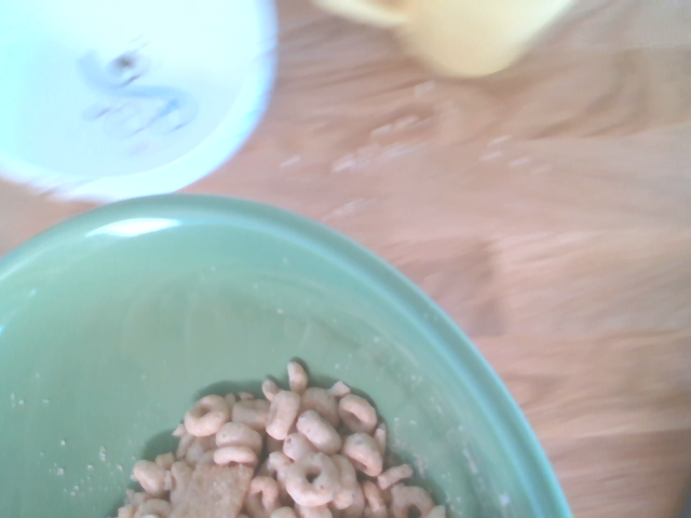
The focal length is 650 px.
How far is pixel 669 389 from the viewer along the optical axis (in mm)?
319

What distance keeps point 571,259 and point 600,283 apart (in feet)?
0.060

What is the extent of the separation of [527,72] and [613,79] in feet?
0.152

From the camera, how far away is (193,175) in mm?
281

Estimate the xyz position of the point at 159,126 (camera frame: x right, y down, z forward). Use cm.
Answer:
(-9.1, -6.1, 31.7)

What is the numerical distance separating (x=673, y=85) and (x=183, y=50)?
256 millimetres

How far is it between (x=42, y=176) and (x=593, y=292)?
25.9cm

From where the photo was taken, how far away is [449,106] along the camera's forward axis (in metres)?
0.342

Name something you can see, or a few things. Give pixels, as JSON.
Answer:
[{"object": "cereal", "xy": [286, 454]}]

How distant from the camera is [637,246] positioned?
33.3 cm

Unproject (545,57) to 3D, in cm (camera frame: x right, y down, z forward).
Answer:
(10.5, -10.4, 35.0)

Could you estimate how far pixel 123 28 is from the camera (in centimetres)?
32.4

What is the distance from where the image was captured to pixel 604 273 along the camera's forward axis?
1.079 ft

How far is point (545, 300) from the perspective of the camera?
0.324m

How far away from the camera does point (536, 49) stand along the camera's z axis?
1.152 ft
